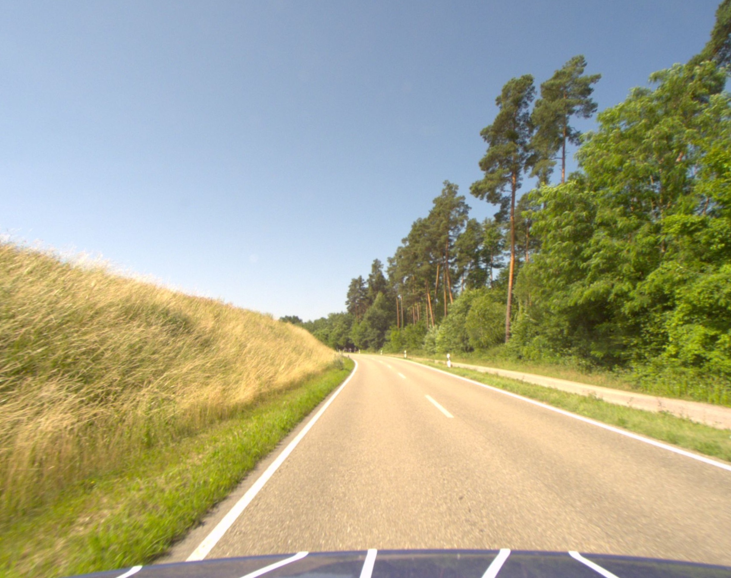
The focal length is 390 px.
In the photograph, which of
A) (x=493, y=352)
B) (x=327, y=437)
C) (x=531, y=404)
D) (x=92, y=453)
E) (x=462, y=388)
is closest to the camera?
(x=92, y=453)

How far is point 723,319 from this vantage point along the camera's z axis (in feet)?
42.6

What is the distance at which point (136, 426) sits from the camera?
6117mm

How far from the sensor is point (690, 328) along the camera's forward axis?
45.0 ft

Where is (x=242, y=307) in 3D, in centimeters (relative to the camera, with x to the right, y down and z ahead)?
(-902, 151, 2922)

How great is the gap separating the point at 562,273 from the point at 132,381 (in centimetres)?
1954

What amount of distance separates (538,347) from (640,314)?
34.1 ft

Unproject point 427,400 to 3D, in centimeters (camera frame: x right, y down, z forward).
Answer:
(195, 351, 1188)

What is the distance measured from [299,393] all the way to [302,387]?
7.16 feet

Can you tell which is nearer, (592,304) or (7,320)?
(7,320)

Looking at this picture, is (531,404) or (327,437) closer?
(327,437)

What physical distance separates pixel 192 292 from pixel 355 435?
19336mm

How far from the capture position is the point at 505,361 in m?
34.9

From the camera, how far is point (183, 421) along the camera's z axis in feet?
24.9

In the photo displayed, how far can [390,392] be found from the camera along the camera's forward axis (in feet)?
48.1

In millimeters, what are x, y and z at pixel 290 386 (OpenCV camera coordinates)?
(-2930, 3824, 15005)

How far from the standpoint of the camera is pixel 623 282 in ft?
52.9

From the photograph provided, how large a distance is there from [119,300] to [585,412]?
43.2 feet

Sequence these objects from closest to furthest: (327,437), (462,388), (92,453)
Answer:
1. (92,453)
2. (327,437)
3. (462,388)

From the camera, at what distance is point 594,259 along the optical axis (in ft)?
66.3

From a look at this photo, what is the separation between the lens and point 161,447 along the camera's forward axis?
233 inches

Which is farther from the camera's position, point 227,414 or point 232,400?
point 232,400

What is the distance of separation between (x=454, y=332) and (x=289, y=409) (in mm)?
47369
